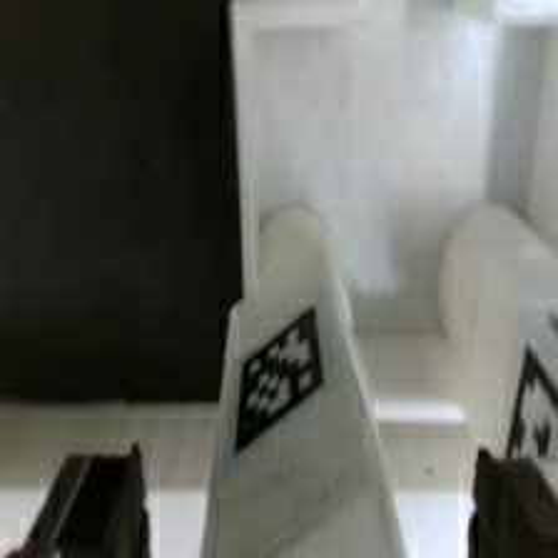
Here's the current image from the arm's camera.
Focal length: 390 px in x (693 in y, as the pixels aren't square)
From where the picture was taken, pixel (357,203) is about 5.5 in away.
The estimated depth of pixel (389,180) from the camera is 5.4 in.
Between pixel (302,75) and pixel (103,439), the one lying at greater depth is pixel (103,439).
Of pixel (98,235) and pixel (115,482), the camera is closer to pixel (115,482).
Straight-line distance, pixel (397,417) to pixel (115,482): 3.5 in.
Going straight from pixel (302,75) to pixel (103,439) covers 4.2 in.
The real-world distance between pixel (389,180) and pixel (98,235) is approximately 4.1 in.
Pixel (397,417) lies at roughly 5.1 in from the camera.
